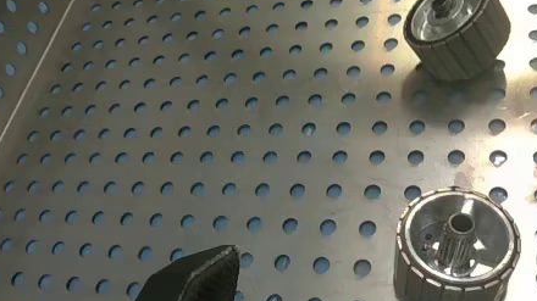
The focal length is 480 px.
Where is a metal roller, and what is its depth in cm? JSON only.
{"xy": [455, 29], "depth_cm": 17.6}
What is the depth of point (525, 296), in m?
0.153
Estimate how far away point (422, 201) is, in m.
0.148
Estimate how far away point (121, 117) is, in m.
0.233
